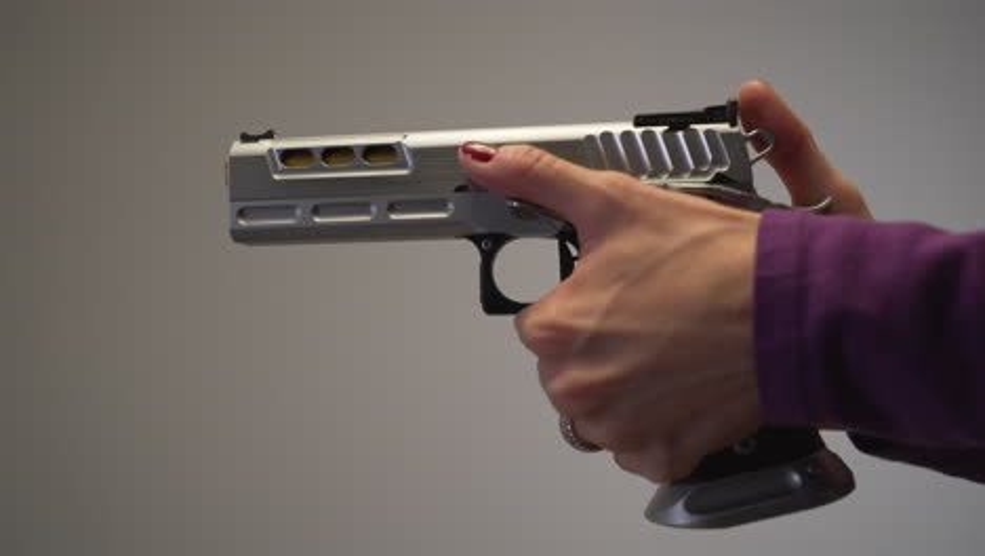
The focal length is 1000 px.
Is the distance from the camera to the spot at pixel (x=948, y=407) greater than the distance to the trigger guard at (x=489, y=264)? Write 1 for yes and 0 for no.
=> 0
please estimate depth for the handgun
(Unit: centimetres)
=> About 37.0 cm
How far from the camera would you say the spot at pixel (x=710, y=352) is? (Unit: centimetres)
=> About 27.0 cm
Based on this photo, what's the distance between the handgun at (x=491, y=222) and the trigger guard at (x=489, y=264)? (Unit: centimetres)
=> About 1.8 cm
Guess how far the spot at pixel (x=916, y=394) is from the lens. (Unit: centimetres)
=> About 25.1 cm
